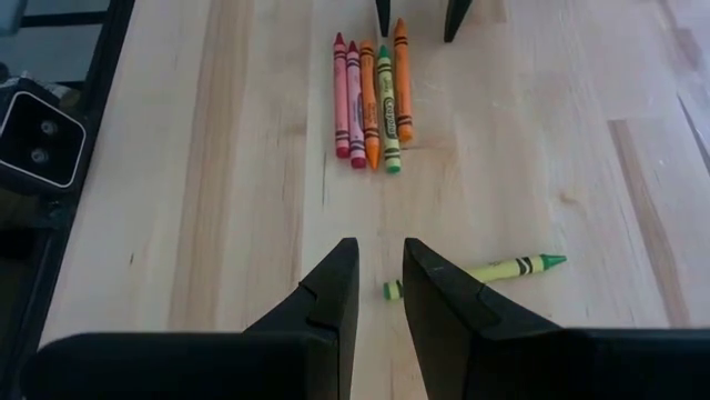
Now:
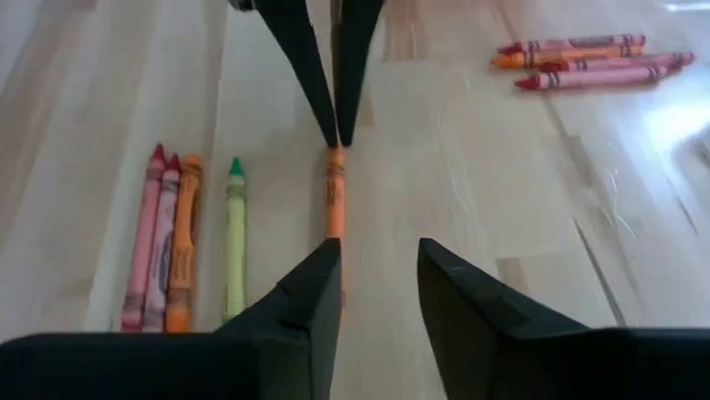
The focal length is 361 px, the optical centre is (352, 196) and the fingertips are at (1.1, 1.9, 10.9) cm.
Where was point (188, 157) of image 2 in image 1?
[362, 42]
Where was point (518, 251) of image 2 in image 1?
[626, 113]
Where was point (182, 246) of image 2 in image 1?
[370, 101]
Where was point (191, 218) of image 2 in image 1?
[373, 83]
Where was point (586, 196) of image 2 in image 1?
[691, 77]
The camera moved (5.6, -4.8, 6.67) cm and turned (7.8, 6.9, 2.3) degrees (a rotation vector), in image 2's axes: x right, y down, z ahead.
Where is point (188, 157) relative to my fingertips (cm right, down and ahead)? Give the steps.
In image 1: (362, 42)
Lens distortion: small
Corrected for the turn = (362, 42) rotated by (-7.8, -6.9, -2.3) degrees = (314, 97)
Disparity in x = 314 - 188 = 126 px
Pixels from centre = 314 - 352 = -38 px
Depth = (focal length * move right - pixels from centre * move ahead) / disparity = (361 * 5.6 - (-38) * 6.67) / 126 = (2021.6 - (-253.46)) / 126 = 2275.06 / 126 = 18.1 cm
Right of the camera = (x - centre x) * depth / focal length = (188 - 352) * 18.1 / 361 = -8.2 cm
Down from the camera = (y - centre y) * depth / focal length = (157 - 196) * 18.1 / 361 = -2.0 cm
From the fingertips = (right, down, depth) - fingertips = (-8.2, -2.0, 18.1) - (1.1, 1.9, 10.9) = (-9.3, -3.9, 7.2) cm
Is that point where the fingertips would close? no
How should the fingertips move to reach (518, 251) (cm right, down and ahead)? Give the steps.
In image 1: (626, 113)
Lens distortion: small
Corrected for the turn = (626, 113) rotated by (-7.8, -6.9, -2.3) degrees = (556, 159)
Disparity in y = 159 - 251 = -92 px
Pixels from centre = 159 - 196 = -37 px
Depth = (focal length * move down - pixels from centre * move ahead) / disparity = (361 * (-4.8) - (-37) * 6.67) / (-92) = (-1732.8 - (-246.79)) / (-92) = -1486.01 / (-92) = 16.2 cm
Right of the camera = (x - centre x) * depth / focal length = (518 - 352) * 16.2 / 361 = 7.4 cm
Down from the camera = (y - centre y) * depth / focal length = (251 - 196) * 16.2 / 361 = 2.5 cm
From the fingertips = (right, down, depth) - fingertips = (7.4, 2.5, 16.2) - (1.1, 1.9, 10.9) = (6.3, 0.6, 5.3) cm
Is that point where the fingertips would close? no
